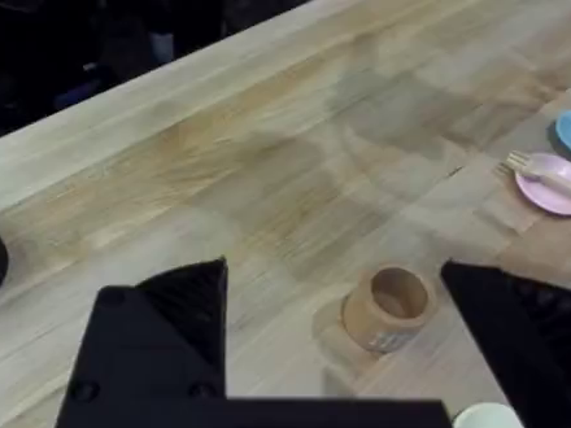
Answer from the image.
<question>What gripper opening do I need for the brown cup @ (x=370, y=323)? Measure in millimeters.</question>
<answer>54mm</answer>
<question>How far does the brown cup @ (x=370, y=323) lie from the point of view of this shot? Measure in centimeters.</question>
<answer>36.4cm</answer>
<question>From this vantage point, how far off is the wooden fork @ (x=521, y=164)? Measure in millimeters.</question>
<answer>501mm</answer>
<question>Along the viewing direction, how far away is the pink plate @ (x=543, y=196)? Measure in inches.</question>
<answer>19.1in</answer>
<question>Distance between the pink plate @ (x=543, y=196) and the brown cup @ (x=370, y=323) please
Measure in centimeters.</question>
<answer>26.8cm</answer>
